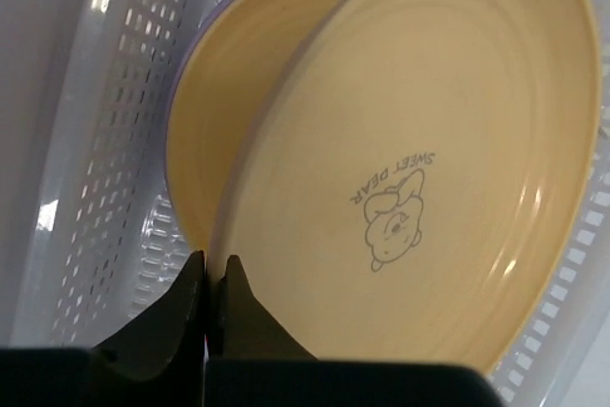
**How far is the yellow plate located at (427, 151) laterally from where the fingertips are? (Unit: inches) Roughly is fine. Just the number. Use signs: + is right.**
3

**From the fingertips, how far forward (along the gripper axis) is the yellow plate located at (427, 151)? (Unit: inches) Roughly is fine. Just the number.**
2

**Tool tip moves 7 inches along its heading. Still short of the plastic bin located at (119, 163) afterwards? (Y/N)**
N

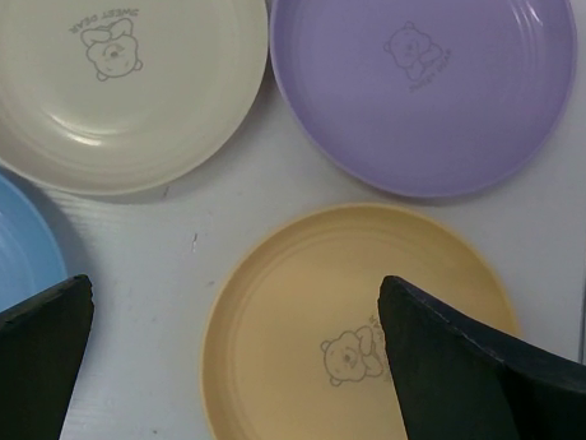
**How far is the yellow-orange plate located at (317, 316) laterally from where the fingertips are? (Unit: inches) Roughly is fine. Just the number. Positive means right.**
2

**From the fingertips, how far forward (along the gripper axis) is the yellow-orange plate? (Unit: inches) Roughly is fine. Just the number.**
3

